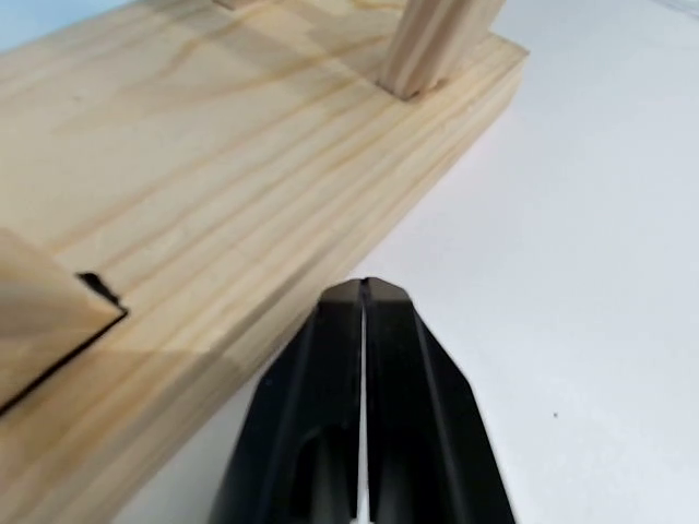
The distance between the lens and the seat board seen at <220, 164> is 110 millimeters.
Measured from the camera, point <135, 31> is 142 millimeters away.
In camera coordinates, point <30, 275> has a depth of 64 millimeters.
The camera is separated from point <347, 95> by 137 millimeters.
Of point <188, 253> and point <202, 108>, the more remote from the camera is point <202, 108>.
Measured point to point, point <202, 108> and the seat board seen at <220, 164> are 31 millimeters apart.
